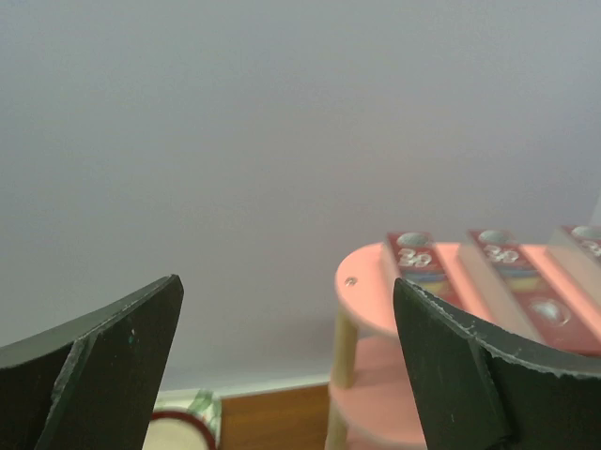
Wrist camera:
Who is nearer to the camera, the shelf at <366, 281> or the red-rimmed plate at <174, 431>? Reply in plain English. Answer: That's the shelf.
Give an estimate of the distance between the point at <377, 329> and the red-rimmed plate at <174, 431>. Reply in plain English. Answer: My estimate is 46.0 centimetres.
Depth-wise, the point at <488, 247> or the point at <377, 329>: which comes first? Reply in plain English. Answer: It's the point at <377, 329>.
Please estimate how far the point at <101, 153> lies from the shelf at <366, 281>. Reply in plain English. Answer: About 40.4 centimetres, straight-line.
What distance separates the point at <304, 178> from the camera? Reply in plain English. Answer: 57.9 centimetres.
